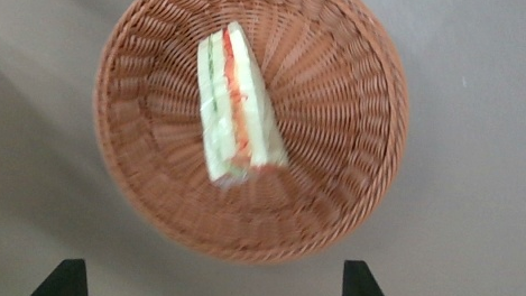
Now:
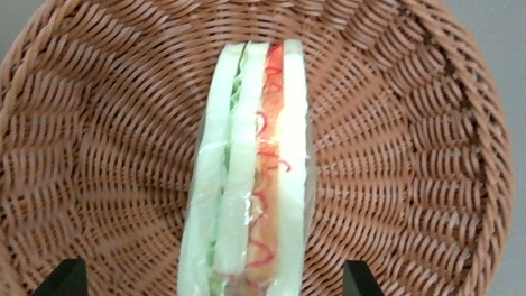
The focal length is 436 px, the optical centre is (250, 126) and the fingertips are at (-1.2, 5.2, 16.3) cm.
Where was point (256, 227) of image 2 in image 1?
[237, 134]
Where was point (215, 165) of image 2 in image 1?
[210, 112]
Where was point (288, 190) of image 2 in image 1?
[248, 109]
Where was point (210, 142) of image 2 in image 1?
[204, 102]
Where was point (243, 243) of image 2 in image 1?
[232, 144]
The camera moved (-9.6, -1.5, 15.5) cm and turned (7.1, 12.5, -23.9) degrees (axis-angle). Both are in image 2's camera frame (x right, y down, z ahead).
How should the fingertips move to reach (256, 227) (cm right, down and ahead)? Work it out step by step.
Match in image 1: (237, 134)
Lens distortion: small
Without the rotation = (237, 134) rotated by (-7.1, -12.5, 23.9) degrees = (128, 162)
Disparity in x = 128 − 256 = -128 px
Pixels from centre = 128 − 250 = -122 px
Depth = (focal length × move right − pixels from centre × move ahead) / disparity = (436 × (-9.6) − (-122) × 15.5) / (-128) = (-4185.6 − (-1891)) / (-128) = -2294.6 / (-128) = 17.9 cm
Right of the camera = (x − centre x) × depth / focal length = (256 − 250) × 17.9 / 436 = 0.2 cm
Down from the camera = (y − centre y) × depth / focal length = (227 − 126) × 17.9 / 436 = 4.1 cm
Offset = (right, down, depth) − fingertips = (0.2, 4.1, 17.9) − (-1.2, 5.2, 16.3) = (1.4, -1.1, 1.6) cm
Between the fingers? no
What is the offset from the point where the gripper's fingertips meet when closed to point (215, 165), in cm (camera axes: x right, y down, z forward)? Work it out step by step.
Match in image 1: (210, 112)
Lens distortion: small
Without the rotation = (210, 112) rotated by (-7.1, -12.5, 23.9) degrees = (111, 129)
Disparity in x = 111 − 215 = -104 px
Pixels from centre = 111 − 250 = -139 px
Depth = (focal length × move right − pixels from centre × move ahead) / disparity = (436 × (-9.6) − (-139) × 15.5) / (-104) = (-4185.6 − (-2154.5)) / (-104) = -2031.1 / (-104) = 19.5 cm
Right of the camera = (x − centre x) × depth / focal length = (215 − 250) × 19.5 / 436 = -1.6 cm
Down from the camera = (y − centre y) × depth / focal length = (165 − 126) × 19.5 / 436 = 1.7 cm
Offset = (right, down, depth) − fingertips = (-1.6, 1.7, 19.5) − (-1.2, 5.2, 16.3) = (-0.4, -3.5, 3.2) cm
Between the fingers? no
